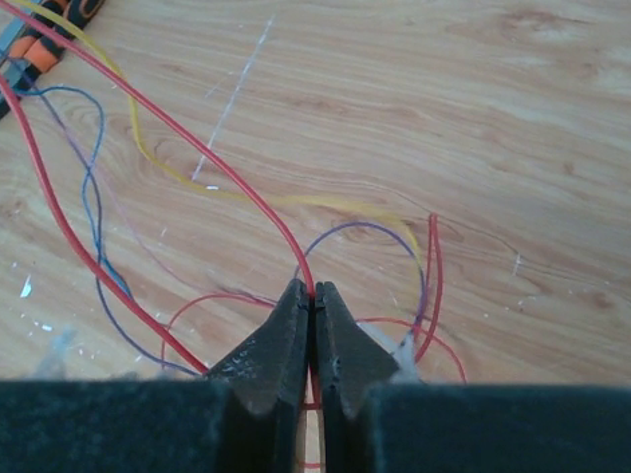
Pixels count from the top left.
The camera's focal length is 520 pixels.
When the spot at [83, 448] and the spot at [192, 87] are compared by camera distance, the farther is the spot at [192, 87].
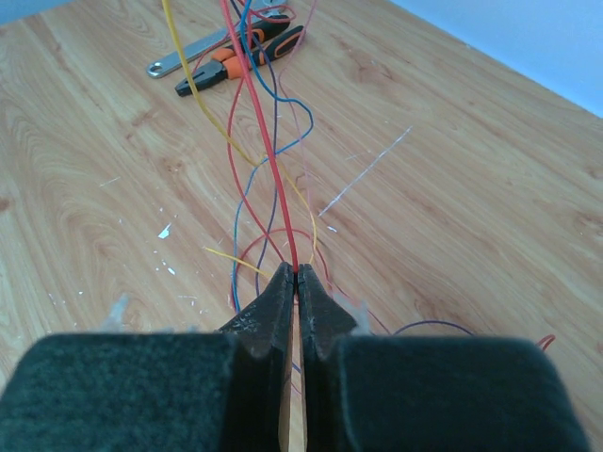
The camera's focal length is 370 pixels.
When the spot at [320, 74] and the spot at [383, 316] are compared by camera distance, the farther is the spot at [320, 74].
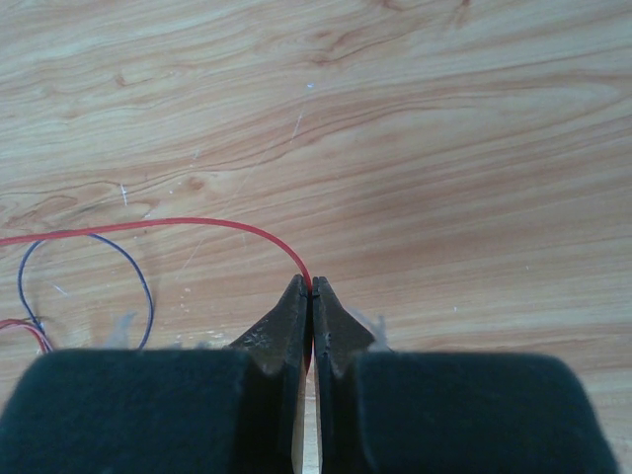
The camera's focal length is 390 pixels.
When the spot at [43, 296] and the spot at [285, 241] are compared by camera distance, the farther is the spot at [43, 296].
